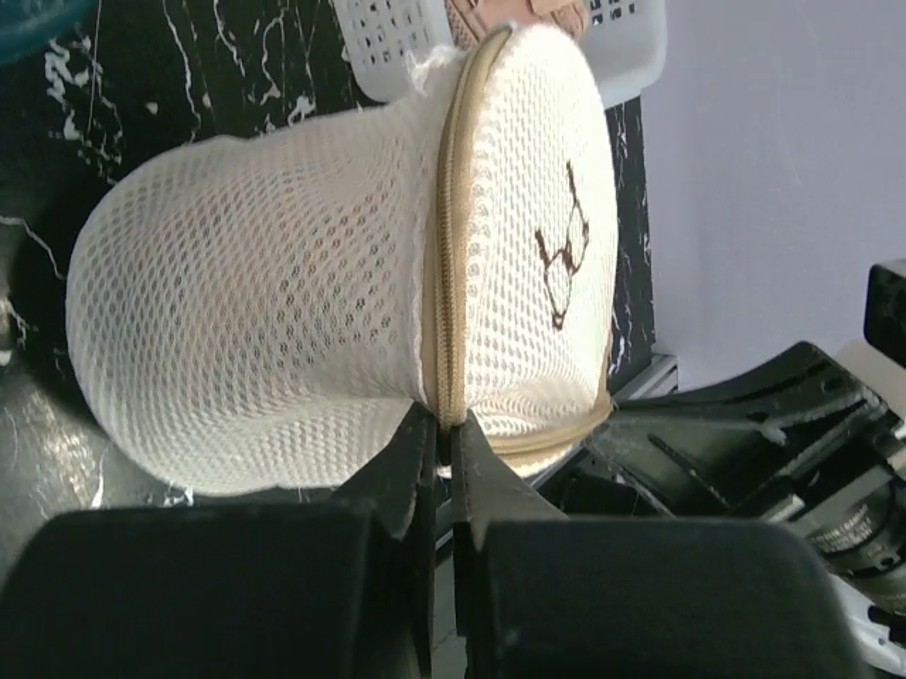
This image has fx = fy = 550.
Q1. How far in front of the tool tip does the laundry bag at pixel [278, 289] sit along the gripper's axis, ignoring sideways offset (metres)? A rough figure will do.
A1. 0.03 metres in the pointing direction.

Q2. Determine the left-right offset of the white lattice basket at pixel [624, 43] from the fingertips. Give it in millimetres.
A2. Probably 127 millimetres right.

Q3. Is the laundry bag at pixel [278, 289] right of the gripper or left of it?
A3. Hmm, left.

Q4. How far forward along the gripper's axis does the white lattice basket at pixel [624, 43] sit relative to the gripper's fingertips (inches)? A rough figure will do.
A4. That'd be 14 inches.

